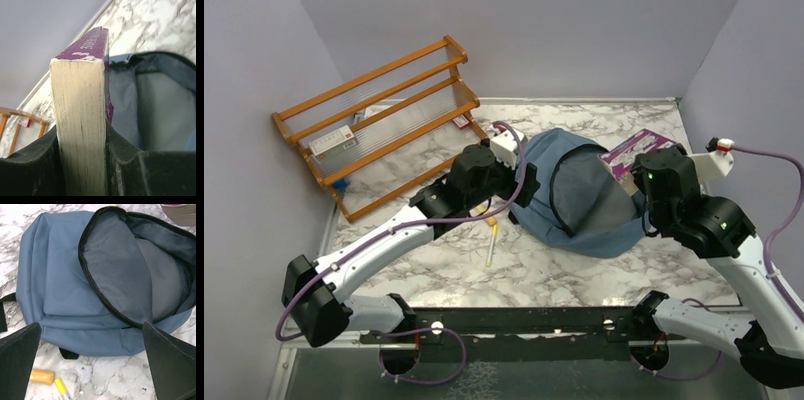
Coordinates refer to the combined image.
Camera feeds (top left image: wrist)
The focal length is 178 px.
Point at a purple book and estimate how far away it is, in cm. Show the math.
Location: (80, 114)
Endpoints: (54, 112), (106, 111)
Span in pixels = sqrt((106 - 54)^2 + (112 - 111)^2) = 52 px
Physical span: about 2.5 cm
Distance = focal length * physical span / span in pixels = 178 * 2.5 / 52 = 8.6 cm
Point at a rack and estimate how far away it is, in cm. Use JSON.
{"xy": [1, 130], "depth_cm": 59.0}
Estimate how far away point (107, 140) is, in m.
0.09
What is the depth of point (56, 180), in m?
0.09
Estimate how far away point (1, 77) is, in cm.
69.6
